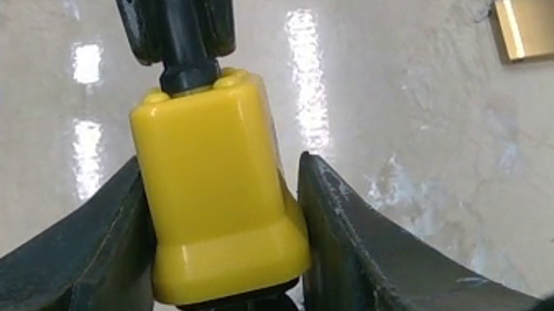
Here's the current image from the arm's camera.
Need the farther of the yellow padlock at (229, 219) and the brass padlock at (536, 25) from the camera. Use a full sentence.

Looking at the yellow padlock at (229, 219) and the brass padlock at (536, 25), the one further back is the brass padlock.

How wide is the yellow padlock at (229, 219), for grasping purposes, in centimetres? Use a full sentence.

For the yellow padlock at (229, 219), the width is 2.3 cm.

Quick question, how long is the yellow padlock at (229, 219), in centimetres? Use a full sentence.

The overall length of the yellow padlock at (229, 219) works out to 3.4 cm.

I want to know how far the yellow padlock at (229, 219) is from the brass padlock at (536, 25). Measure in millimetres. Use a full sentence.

A string stretched from the yellow padlock at (229, 219) to the brass padlock at (536, 25) would measure 397 mm.

